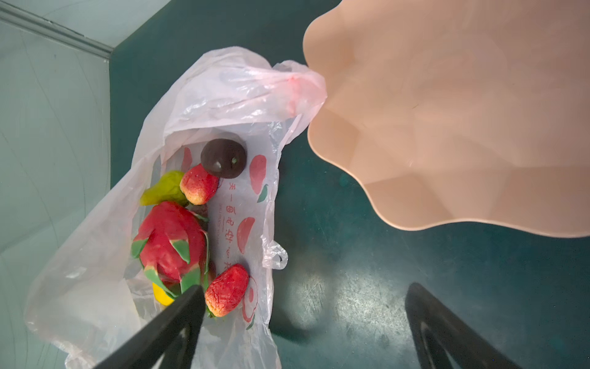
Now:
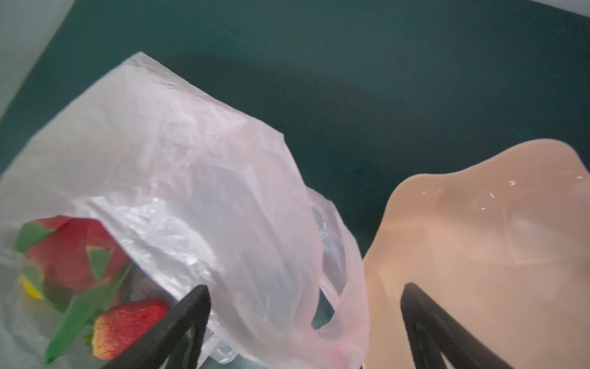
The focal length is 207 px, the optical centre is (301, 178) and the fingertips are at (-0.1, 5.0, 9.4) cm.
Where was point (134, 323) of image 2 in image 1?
[226, 284]
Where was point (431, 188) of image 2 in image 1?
[338, 26]
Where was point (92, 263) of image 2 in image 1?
[179, 252]
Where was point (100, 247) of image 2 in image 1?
[178, 239]
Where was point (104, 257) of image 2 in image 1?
[184, 246]
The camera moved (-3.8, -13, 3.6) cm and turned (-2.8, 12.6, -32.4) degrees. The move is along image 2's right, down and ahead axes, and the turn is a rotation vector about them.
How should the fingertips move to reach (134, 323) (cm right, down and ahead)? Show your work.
Match in image 1: (226, 284)
Lens distortion: small
Corrected for the turn = (226, 284) rotated by (2.8, -12.6, 32.4) degrees = (123, 210)
Disparity in y = 210 - 323 = -113 px
Pixels from centre = 210 - 178 = 32 px
Depth = (focal length × move down - pixels from centre × move ahead) / disparity = (207 × (-13) - 32 × 3.6) / (-113) = (-2691 - 115.2) / (-113) = -2806.2 / (-113) = 24.8 cm
Right of the camera ≈ -20.2 cm
Down from the camera ≈ 16.3 cm
Offset = (right, down, depth) - fingertips = (-20.2, 16.3, 24.8) - (-0.1, 5.0, 9.4) = (-20.1, 11.3, 15.4) cm
If I closed now, would that point be between the fingertips? no
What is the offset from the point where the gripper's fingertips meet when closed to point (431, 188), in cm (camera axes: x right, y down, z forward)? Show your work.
Match in image 1: (338, 26)
Lens distortion: small
Corrected for the turn = (338, 26) rotated by (2.8, -12.6, 32.4) degrees = (371, 50)
Disparity in y = 50 - 188 = -138 px
Pixels from centre = 50 - 178 = -128 px
Depth = (focal length × move down - pixels from centre × move ahead) / disparity = (207 × (-13) - (-128) × 3.6) / (-138) = (-2691 - (-460.8)) / (-138) = -2230.2 / (-138) = 16.2 cm
Right of the camera = (x - centre x) × depth / focal length = (431 - 301) × 16.2 / 207 = 10.2 cm
Down from the camera = (y - centre y) × depth / focal length = (188 - 178) × 16.2 / 207 = 0.8 cm
Offset = (right, down, depth) - fingertips = (10.2, 0.8, 16.2) - (-0.1, 5.0, 9.4) = (10.3, -4.2, 6.8) cm
If I closed now, would that point be between the fingertips? no
